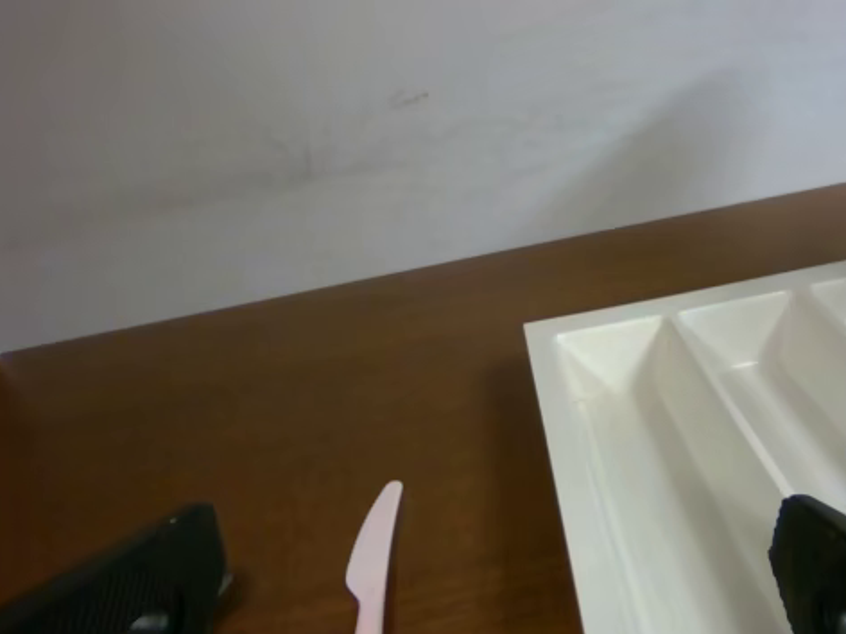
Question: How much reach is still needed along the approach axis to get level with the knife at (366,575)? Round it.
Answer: 14 cm

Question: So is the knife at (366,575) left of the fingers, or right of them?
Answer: Left

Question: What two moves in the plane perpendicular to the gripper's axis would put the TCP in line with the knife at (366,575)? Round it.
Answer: Left 7 cm / down 18 cm

